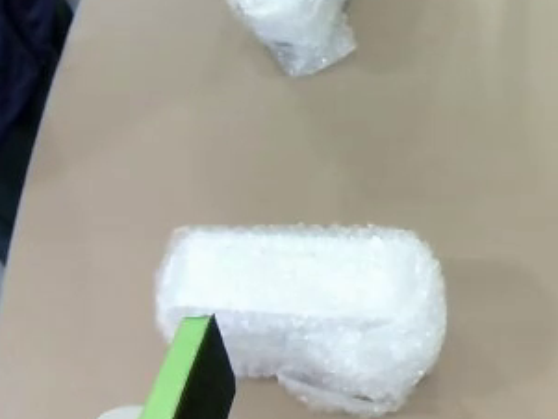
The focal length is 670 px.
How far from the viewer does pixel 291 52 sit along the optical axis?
47.3cm

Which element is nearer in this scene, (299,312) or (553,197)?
(299,312)

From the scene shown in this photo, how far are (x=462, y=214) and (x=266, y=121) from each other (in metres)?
0.15

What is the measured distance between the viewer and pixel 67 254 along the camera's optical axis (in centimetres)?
47.4

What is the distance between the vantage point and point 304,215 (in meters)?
0.45

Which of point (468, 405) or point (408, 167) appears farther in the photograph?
point (408, 167)

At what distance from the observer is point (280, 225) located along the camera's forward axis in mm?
448

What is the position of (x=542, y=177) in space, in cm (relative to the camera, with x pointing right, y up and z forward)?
(17.2, 2.0, 42.0)

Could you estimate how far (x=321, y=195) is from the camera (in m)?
0.45

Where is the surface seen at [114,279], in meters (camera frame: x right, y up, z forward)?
(-0.115, -0.049, 0.459)

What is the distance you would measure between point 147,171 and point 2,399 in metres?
0.20

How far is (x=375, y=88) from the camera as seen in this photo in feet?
1.55

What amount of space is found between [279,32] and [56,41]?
366 mm

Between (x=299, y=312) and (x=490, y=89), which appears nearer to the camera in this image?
(x=299, y=312)

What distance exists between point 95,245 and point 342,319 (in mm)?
218

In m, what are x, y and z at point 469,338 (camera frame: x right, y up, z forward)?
(0.113, -0.079, 0.391)

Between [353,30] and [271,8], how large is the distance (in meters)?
0.10

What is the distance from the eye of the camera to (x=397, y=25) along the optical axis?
490mm

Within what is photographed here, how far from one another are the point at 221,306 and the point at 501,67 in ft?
0.87

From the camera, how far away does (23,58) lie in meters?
0.64

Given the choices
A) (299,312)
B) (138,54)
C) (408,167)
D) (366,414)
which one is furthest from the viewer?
(138,54)

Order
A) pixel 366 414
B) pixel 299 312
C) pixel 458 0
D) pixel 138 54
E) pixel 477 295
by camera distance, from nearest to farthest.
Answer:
pixel 299 312 → pixel 366 414 → pixel 477 295 → pixel 458 0 → pixel 138 54

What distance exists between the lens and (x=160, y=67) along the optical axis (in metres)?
0.52
